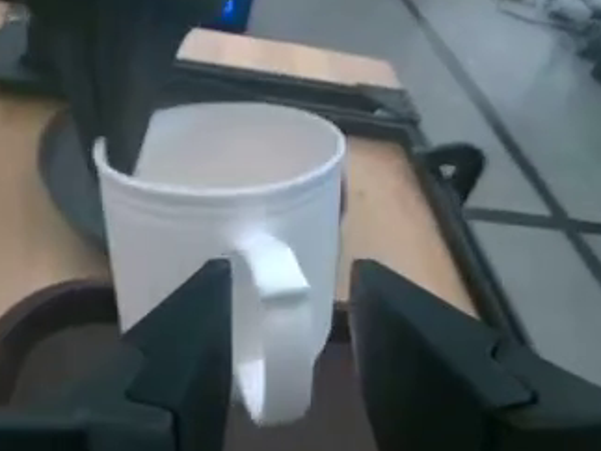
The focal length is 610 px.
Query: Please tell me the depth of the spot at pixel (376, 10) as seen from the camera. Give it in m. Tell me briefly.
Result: The depth of the spot at pixel (376, 10) is 3.550 m.
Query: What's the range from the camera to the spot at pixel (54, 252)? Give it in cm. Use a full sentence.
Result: The camera is separated from the spot at pixel (54, 252) by 41.9 cm.
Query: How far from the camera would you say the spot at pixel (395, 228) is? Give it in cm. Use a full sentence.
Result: The z-distance from the camera to the spot at pixel (395, 228) is 55.2 cm.
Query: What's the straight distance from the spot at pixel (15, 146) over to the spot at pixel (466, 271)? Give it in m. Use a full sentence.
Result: The actual distance between the spot at pixel (15, 146) and the spot at pixel (466, 271) is close to 0.392 m.
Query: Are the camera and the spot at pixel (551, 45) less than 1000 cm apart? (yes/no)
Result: Yes
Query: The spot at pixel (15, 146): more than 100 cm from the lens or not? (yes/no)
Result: No
